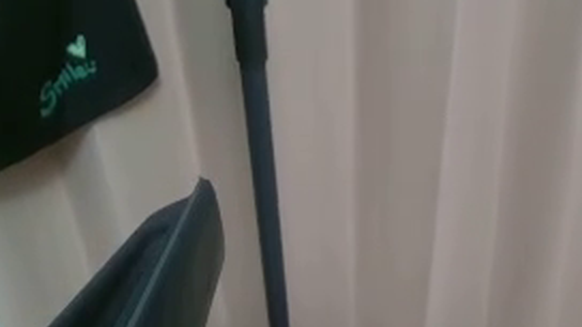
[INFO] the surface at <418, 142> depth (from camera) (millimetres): 921
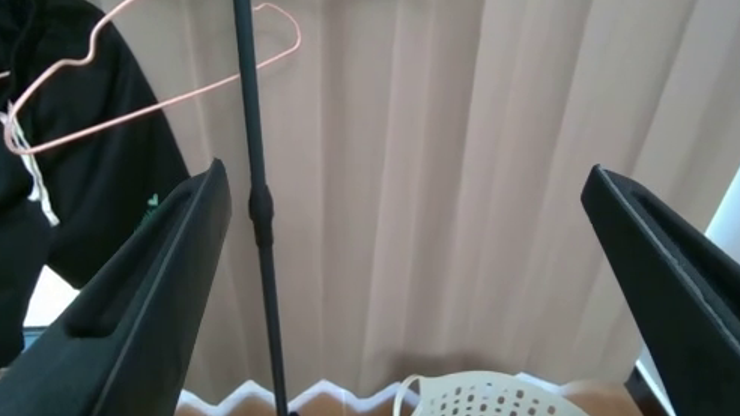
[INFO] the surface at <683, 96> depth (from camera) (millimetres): 913
